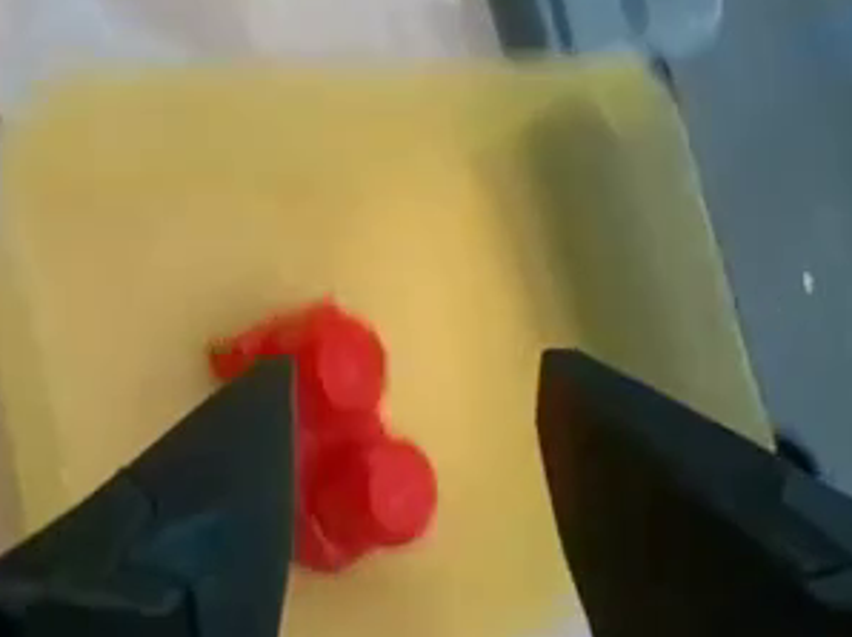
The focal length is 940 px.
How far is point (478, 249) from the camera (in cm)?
29.7
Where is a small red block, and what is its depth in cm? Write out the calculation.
Pixel: (330, 464)
Endpoints: (278, 315), (383, 549)
Size in the image = sqrt((383 - 278)**2 + (549 - 315)**2) = 256 px
True size ~ 6.3 cm
Distance = focal length * true size / size in the image = 940 * 6.3 / 256 = 23.1 cm
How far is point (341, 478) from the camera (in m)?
0.22
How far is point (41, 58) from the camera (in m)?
0.24
